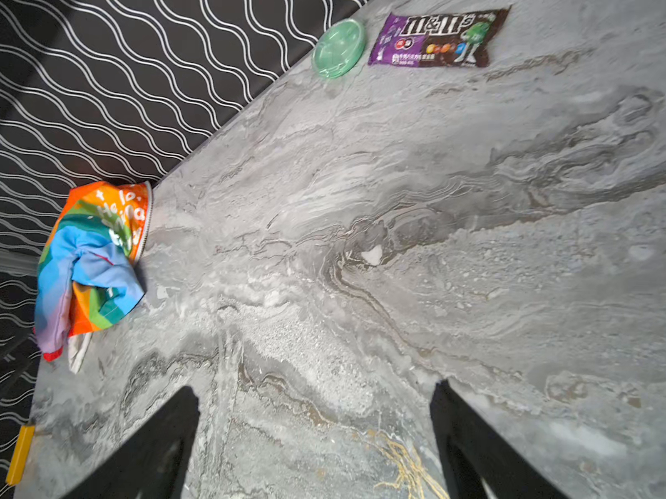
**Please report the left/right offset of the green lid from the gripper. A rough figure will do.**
34 millimeters right.

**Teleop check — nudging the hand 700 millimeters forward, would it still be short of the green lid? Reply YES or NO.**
NO.

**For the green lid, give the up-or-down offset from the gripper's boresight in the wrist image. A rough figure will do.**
135 millimeters up.

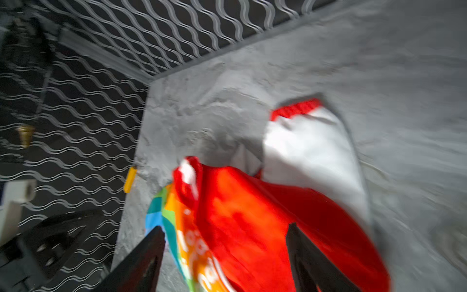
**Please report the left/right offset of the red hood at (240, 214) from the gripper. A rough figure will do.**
24 millimeters right.

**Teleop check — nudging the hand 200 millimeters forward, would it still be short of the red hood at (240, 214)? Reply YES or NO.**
NO.

